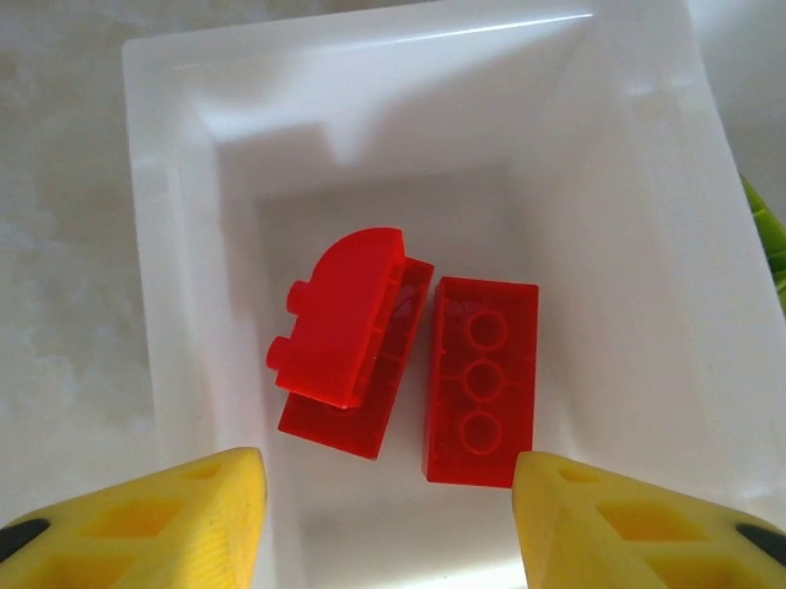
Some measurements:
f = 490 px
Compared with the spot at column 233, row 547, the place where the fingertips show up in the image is higher.
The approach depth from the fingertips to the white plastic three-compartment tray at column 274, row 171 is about 87 millimeters.
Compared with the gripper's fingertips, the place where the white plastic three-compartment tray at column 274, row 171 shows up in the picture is higher.
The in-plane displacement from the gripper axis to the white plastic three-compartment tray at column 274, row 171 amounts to 37 millimeters left and 41 millimeters up.
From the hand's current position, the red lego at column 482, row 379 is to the right.
